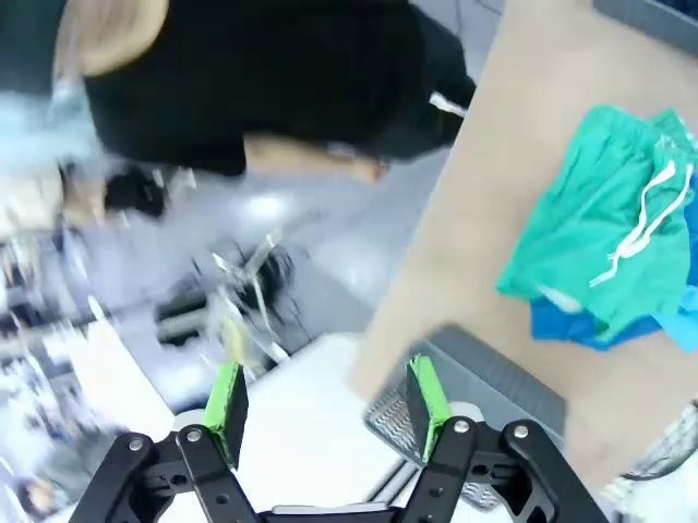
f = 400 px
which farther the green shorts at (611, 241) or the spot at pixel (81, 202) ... The spot at pixel (81, 202)
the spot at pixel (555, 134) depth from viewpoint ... 52 centimetres
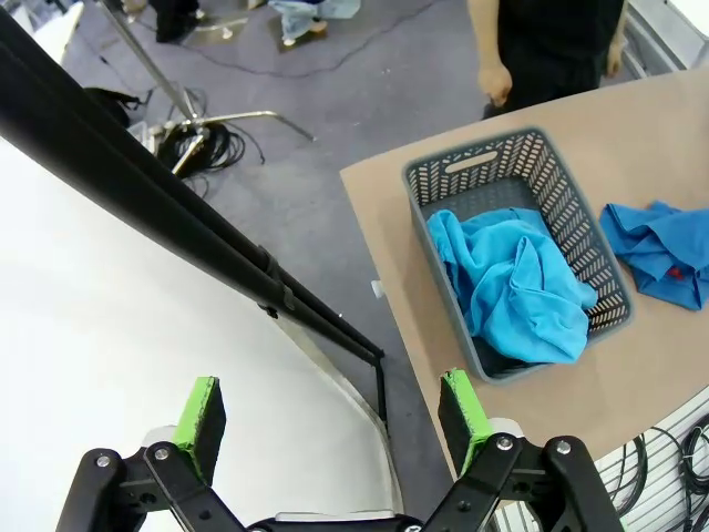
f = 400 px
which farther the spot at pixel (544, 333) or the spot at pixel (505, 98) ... The spot at pixel (505, 98)
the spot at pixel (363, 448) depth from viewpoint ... 104 centimetres
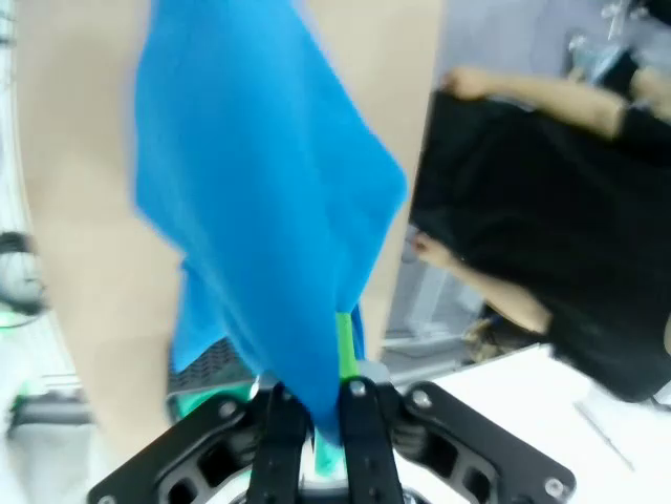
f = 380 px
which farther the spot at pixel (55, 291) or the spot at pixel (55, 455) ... The spot at pixel (55, 455)
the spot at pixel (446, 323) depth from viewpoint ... 213 centimetres
